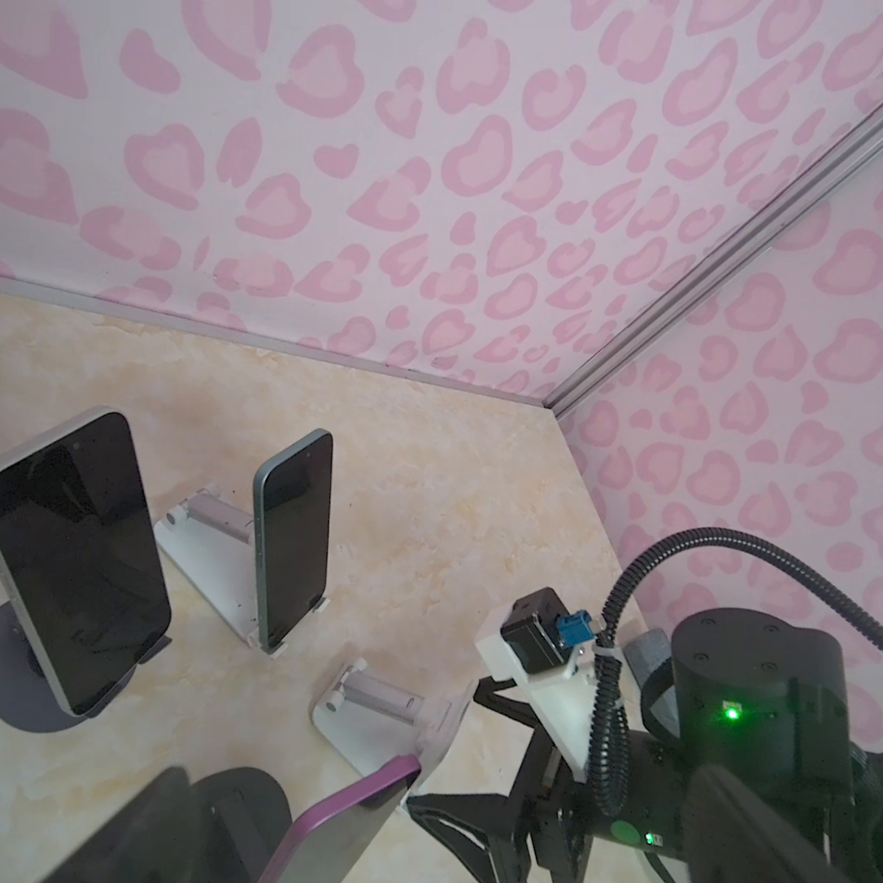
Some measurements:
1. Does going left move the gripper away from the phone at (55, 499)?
nope
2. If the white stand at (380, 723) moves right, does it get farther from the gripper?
nope
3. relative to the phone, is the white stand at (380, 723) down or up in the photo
down
